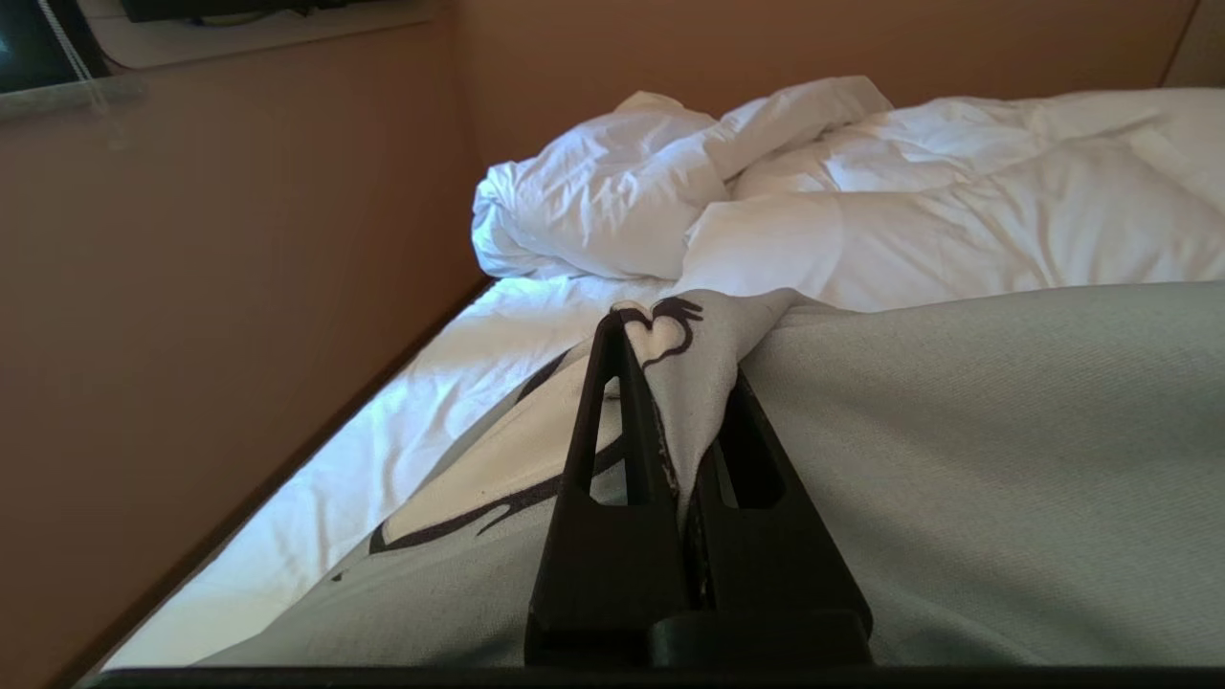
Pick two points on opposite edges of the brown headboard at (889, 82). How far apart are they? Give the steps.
True span ≈ 242.7 cm
Opposite edges: (464, 82), (1160, 82)
Apparent span = 1160 - 464 = 696 px
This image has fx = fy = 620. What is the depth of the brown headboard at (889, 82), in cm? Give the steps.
Depth = focal length · true span / apparent span = 620 · 242.7 / 696 = 216.2 cm
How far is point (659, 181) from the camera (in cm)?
114.1
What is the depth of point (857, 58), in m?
2.107
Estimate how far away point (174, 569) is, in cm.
147.2
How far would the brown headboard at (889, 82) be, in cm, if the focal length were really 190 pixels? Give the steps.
Depth = focal length · true span / apparent span = 190 · 242.7 / 696 = 66.3 cm
